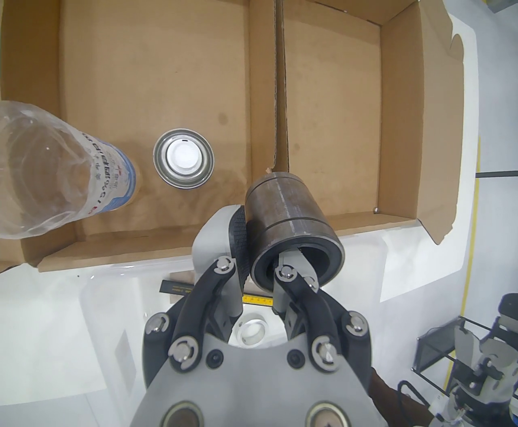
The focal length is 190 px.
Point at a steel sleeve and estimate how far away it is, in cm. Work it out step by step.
Position in the image: (289, 227)
Edge pixels: (247, 235), (329, 224)
Apparent span = sqrt((329 - 247)**2 + (235 - 224)**2) = 83 px
Actual span ~ 5.0 cm
Distance = focal length * actual span / apparent span = 190 * 5.0 / 83 = 11.4 cm
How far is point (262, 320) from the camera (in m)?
0.288
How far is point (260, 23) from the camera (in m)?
0.195
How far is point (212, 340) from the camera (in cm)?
6.5
